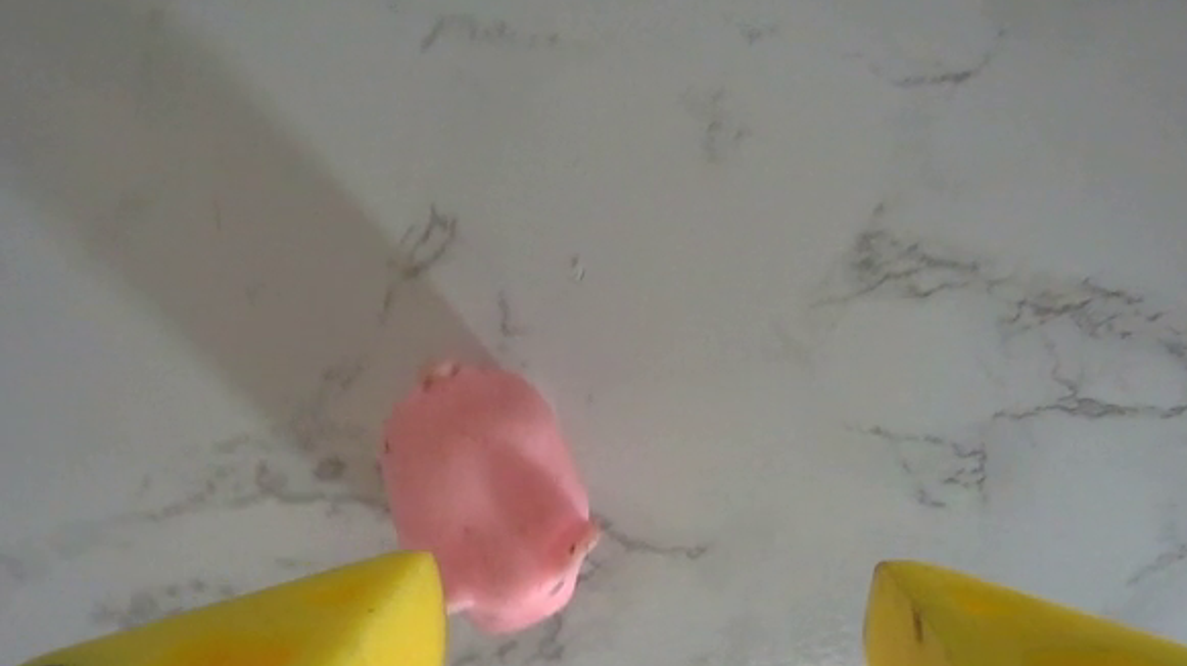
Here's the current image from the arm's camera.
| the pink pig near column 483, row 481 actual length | 2 inches. |
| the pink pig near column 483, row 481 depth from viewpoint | 5 inches. |
